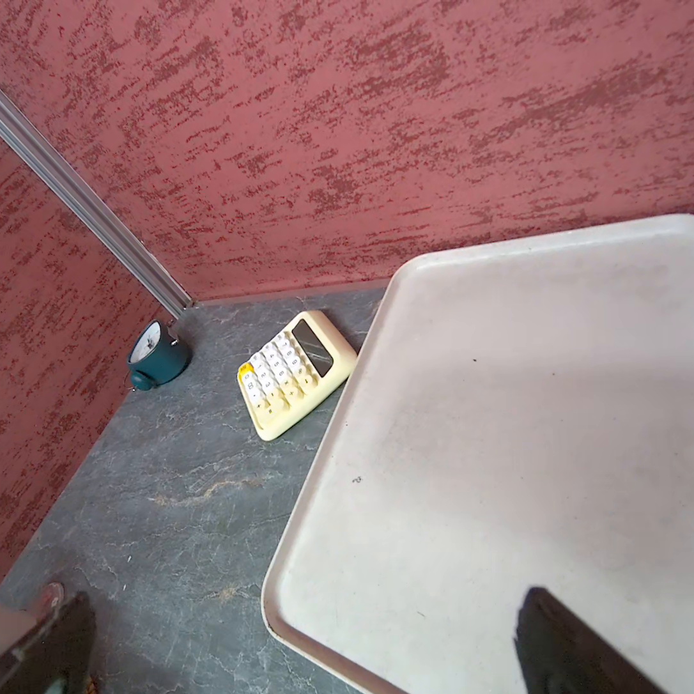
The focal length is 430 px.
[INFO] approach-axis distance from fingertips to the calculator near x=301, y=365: 0.360 m.
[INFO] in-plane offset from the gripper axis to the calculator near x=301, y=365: 0.007 m right, 0.118 m down.
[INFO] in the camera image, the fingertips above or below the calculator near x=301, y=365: Below.
